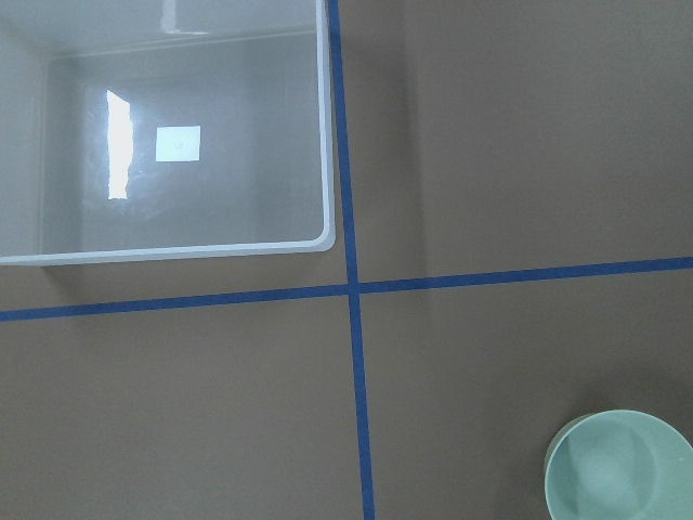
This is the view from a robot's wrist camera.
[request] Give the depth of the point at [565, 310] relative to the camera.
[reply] Approximately 17.4in
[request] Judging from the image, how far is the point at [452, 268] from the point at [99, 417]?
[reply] Approximately 14.1in
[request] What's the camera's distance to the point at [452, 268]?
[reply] Approximately 17.9in
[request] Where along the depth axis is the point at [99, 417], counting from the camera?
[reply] Approximately 18.7in
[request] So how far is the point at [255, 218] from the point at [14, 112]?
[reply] Approximately 10.0in
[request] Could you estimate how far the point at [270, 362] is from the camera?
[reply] Approximately 18.3in
